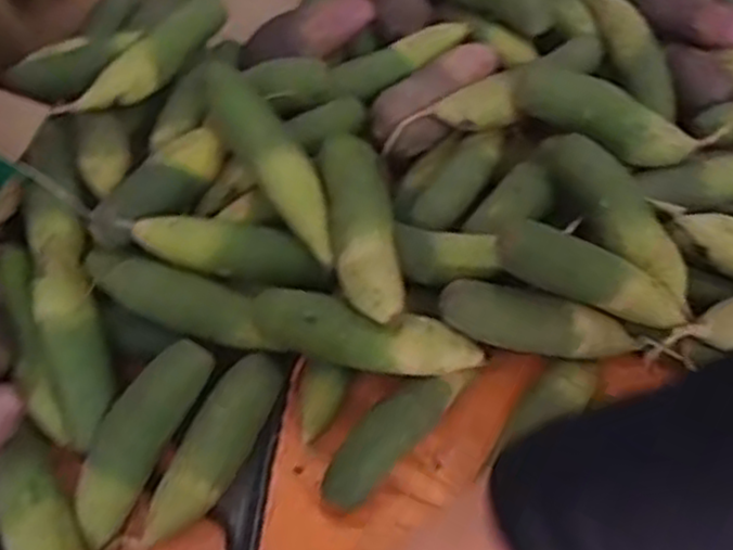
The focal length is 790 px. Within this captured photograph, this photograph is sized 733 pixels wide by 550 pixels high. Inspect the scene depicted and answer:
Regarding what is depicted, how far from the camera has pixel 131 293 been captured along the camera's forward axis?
0.773 m

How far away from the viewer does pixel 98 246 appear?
80.7 cm

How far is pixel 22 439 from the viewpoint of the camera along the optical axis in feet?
2.501

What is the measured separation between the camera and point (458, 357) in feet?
2.500

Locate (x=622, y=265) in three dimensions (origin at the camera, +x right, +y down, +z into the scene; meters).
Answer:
(0.246, -0.009, 0.749)

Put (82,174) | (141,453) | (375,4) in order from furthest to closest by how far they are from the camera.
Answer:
1. (375,4)
2. (82,174)
3. (141,453)

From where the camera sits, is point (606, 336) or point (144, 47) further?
point (144, 47)

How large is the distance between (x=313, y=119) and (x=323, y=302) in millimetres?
215

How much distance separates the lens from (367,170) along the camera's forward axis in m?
0.768

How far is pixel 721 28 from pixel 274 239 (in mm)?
594

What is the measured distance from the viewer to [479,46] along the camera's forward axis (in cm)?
90.2

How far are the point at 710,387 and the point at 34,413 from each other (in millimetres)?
721

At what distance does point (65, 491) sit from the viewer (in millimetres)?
752

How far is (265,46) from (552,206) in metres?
0.394

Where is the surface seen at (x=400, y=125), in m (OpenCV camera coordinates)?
(0.037, -0.158, 0.835)

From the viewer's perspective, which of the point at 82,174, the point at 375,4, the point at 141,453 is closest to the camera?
the point at 141,453

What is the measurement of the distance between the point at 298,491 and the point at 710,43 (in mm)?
709

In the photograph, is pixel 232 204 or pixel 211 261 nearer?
pixel 211 261

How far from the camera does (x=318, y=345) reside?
73.5 cm

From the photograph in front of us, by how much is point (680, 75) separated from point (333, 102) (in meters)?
0.420

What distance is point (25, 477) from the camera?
0.732m

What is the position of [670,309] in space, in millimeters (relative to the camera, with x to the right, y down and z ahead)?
(294, 33, 750)
